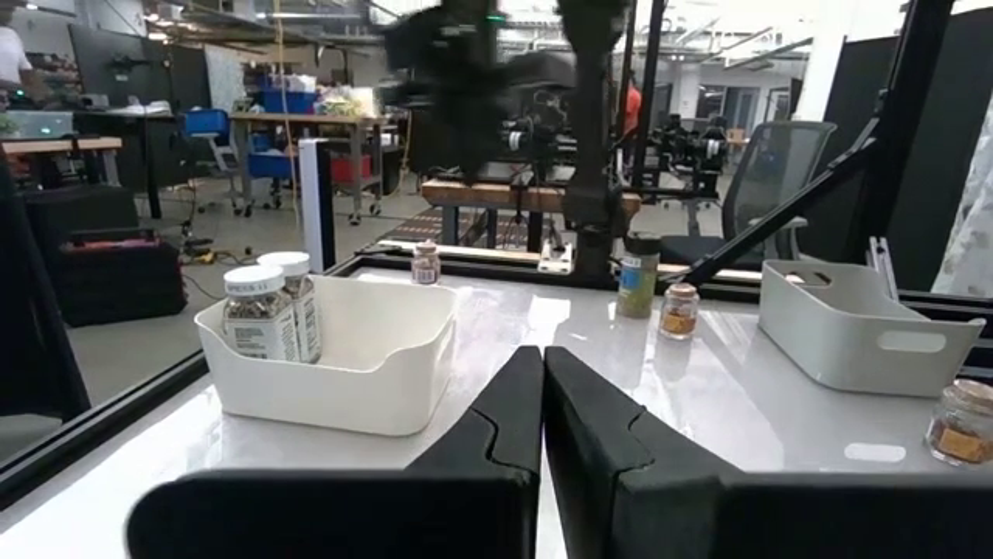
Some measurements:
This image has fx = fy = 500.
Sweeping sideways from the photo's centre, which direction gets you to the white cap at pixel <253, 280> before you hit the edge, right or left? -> Left.
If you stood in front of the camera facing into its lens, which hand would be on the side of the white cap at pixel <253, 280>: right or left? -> Right.
